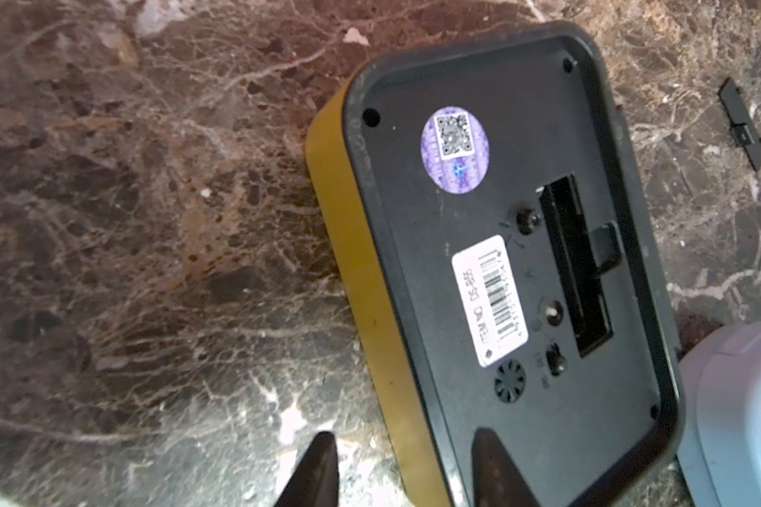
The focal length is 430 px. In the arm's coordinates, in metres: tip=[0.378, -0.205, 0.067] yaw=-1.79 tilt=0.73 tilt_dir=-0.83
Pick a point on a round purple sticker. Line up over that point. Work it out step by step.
Round purple sticker: pixel (453, 139)
Going straight down, the gripper lands at: (331, 390)
Offset right in the image ~ 0.023 m
Offset up in the image ~ 0.072 m
Image right, in the arm's axes = (cos(yaw), sin(yaw)) = (cos(-1.79), sin(-1.79)) = (-0.217, -0.976)
Image up, in the arm's axes = (-sin(yaw), cos(yaw)) = (0.976, -0.217)
Move = offset right * image right + offset up * image up = 0.023 * (-0.217, -0.976) + 0.072 * (0.976, -0.217) = (0.065, -0.038) m
Target = tip + move = (0.378, -0.205) + (0.065, -0.038) = (0.443, -0.243) m
Length of the move = sqrt(0.065**2 + (-0.038)**2) = 0.075 m
Lined up already (within 0.02 m)? 0.075 >= 0.02, so no
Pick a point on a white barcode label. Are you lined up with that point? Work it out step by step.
White barcode label: pixel (483, 264)
Going straight down, the gripper lands at: (331, 390)
Offset right in the image ~ 0.033 m
Offset up in the image ~ 0.038 m
Image right, in the arm's axes = (cos(yaw), sin(yaw)) = (cos(-1.79), sin(-1.79)) = (-0.217, -0.976)
Image up, in the arm's axes = (-sin(yaw), cos(yaw)) = (0.976, -0.217)
Move = offset right * image right + offset up * image up = 0.033 * (-0.217, -0.976) + 0.038 * (0.976, -0.217) = (0.030, -0.040) m
Target = tip + move = (0.378, -0.205) + (0.030, -0.040) = (0.408, -0.245) m
Length of the move = sqrt(0.030**2 + (-0.040)**2) = 0.050 m
Lined up (within 0.02 m)? 0.050 >= 0.02, so no
